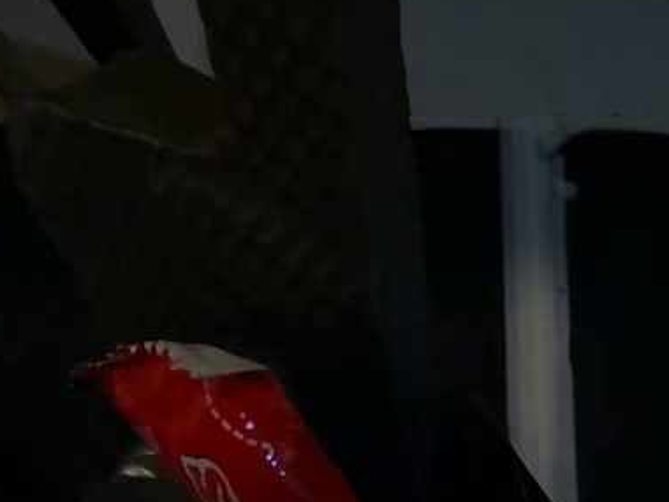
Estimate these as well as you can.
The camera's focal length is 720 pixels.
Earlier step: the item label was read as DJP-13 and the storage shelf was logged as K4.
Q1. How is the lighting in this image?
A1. Very dim and underexposed

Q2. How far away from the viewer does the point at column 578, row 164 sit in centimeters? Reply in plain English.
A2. The distance from the camera to the point at column 578, row 164 comes out to 64.0 cm.

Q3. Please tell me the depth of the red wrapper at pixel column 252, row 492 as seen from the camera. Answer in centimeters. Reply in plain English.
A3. The red wrapper at pixel column 252, row 492 lies at roughly 5.7 cm from the camera.

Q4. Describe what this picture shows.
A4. A very dark close-up shows a red packet with a jagged edge at the bottom, a dark textured surface behind it, and a pale vertical strip on the right.

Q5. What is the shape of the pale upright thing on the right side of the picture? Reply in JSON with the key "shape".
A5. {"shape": "long, narrow vertical strip"}

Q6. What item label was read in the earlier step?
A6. The item label was read as DJP-13.

